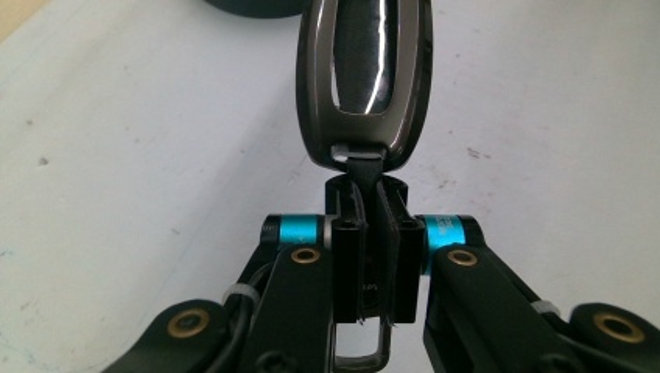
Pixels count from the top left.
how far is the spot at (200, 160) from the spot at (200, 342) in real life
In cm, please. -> Around 18 cm, point to point.
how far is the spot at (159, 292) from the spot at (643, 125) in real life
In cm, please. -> Around 35 cm, point to point.
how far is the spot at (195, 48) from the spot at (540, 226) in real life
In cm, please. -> Around 27 cm, point to point.
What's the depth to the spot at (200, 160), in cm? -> 22 cm from the camera.
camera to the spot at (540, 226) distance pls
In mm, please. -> Estimated at 217 mm.
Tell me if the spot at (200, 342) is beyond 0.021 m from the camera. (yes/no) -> Yes.
